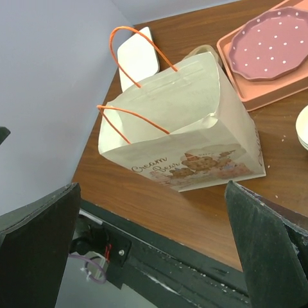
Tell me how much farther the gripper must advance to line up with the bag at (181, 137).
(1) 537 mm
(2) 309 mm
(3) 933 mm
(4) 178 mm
(4) 178 mm
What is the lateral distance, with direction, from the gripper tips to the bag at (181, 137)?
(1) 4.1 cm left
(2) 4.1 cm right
(2) 4.1 cm right
